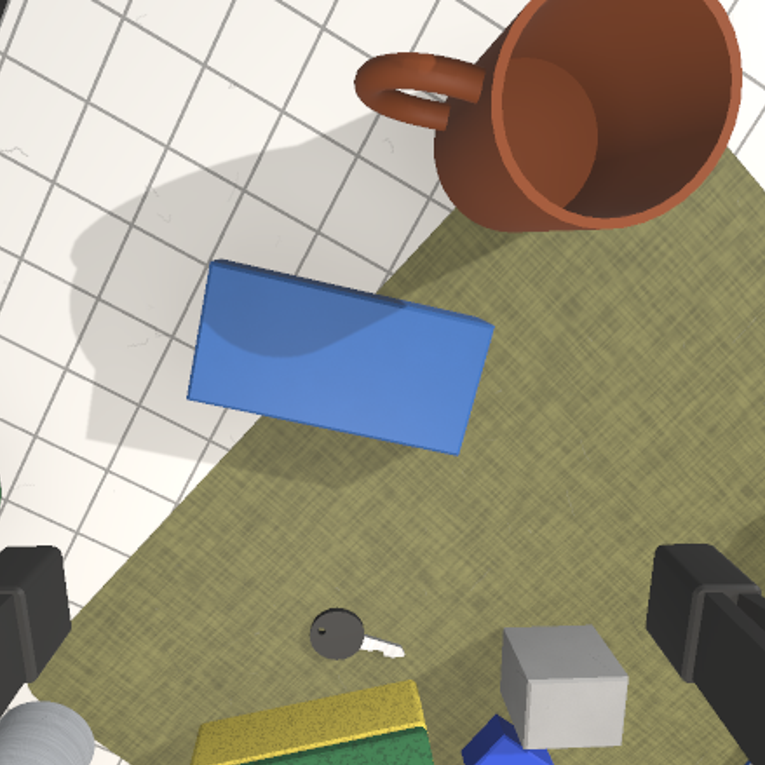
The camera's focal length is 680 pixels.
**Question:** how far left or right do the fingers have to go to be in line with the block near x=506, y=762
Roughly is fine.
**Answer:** Compared with the fingertips, the block near x=506, y=762 sits off to the side by 8 centimetres right.

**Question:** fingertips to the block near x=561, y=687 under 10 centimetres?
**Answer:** Nope.

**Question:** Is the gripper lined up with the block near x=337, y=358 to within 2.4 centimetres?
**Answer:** Yep.

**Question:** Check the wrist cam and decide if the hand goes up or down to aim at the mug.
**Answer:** The gripper, to aim squarely at the mug, must move in the image up.

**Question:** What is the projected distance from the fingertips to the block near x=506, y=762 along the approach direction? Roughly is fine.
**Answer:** Depth-wise, along the approach, the block near x=506, y=762 lies in front of the fingers by 18 centimetres.

